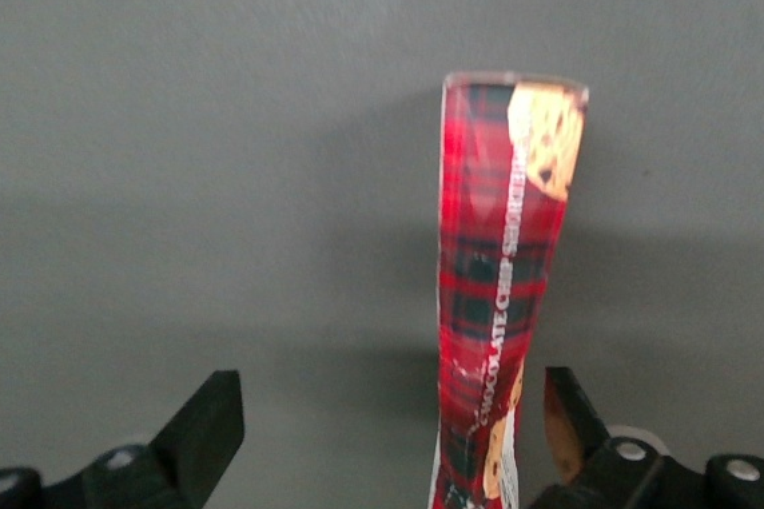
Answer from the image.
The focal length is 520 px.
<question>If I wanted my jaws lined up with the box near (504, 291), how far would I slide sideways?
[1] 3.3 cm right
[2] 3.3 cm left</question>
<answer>[1] 3.3 cm right</answer>
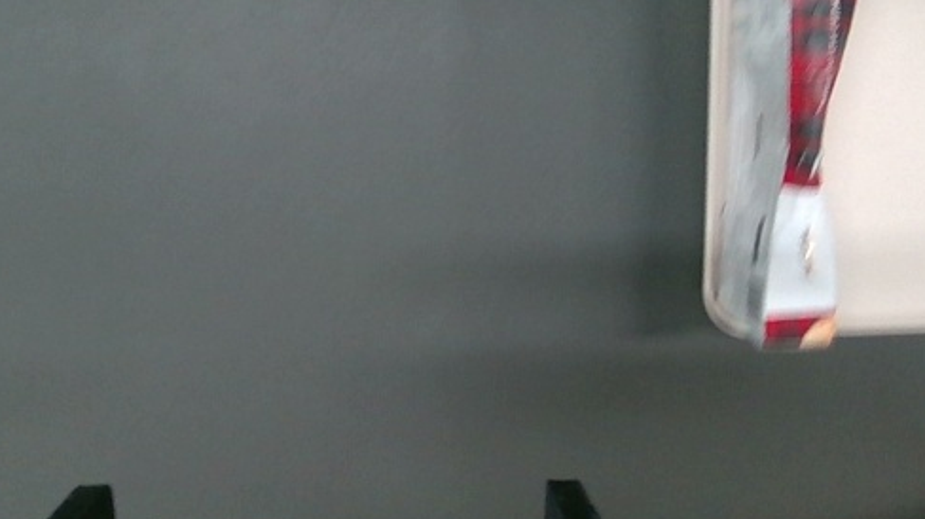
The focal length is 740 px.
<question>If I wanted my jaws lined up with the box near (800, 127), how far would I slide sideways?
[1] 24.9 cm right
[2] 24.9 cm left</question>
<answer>[1] 24.9 cm right</answer>
